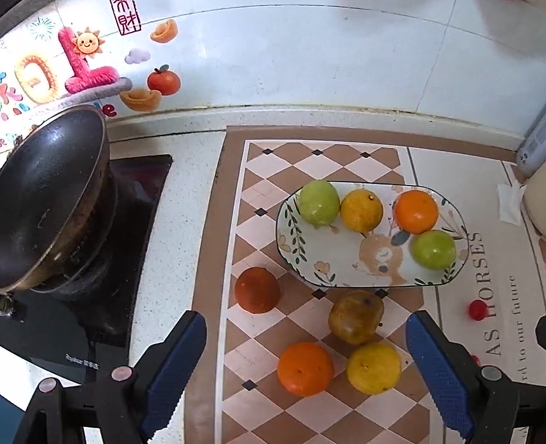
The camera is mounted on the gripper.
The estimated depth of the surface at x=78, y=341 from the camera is 34.1 centimetres.
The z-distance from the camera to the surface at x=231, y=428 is 28.6 centimetres.
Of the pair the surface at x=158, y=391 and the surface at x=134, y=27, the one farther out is the surface at x=134, y=27.
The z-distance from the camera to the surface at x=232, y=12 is 32.9 centimetres.
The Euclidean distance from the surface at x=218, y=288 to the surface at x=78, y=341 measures 24.5 centimetres.
